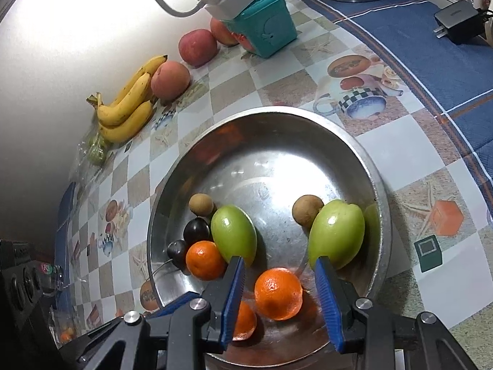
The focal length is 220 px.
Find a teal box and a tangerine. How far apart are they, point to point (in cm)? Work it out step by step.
Teal box: pixel (263, 28), depth ≈ 22.7 cm
Tangerine: pixel (277, 287), depth ≈ 14.6 cm
Gap in the image plane ≈ 29.3 cm
Depth gap = 22.7 - 14.6 = 8.1 cm
Straight-line distance = sqrt(gap in the image plane^2 + depth gap^2) = sqrt(29.3^2 + 8.1^2) = 30.4 cm
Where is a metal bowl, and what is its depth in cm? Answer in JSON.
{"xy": [263, 157], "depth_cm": 22.2}
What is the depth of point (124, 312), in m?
0.254
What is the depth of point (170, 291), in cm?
20.1
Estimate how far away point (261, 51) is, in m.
0.263
